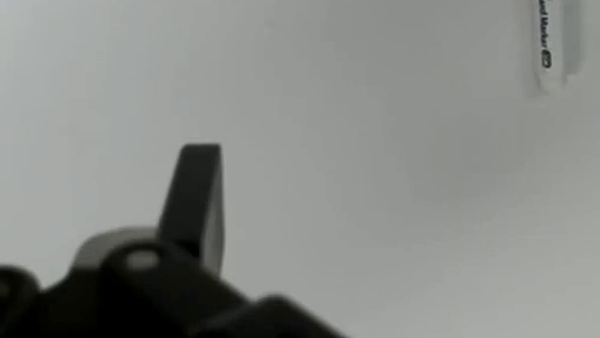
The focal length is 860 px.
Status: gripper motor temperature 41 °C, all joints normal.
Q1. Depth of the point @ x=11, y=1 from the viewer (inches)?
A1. 16.8 inches.

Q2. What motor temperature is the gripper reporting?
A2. The gripper motor is reported at 41 °C.

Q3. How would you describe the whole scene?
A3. Most of the view is a smooth, light grey surface with soft shading and nothing much on it. Black, slightly blurry gripper parts fill the lower left corner, with one finger pointing upward. Near the top right, a white object with dark printing is partly cut off by the edge of the picture.

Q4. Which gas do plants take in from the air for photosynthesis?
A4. Carbon dioxide.

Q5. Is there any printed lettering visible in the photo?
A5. Yes, there is.

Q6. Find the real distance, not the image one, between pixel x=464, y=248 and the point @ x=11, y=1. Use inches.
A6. 10.7 inches.

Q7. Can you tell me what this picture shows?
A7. A dark gripper reaches in from the lower left over a plain pale grey surface, with part of a white, marker-like object at the upper right.

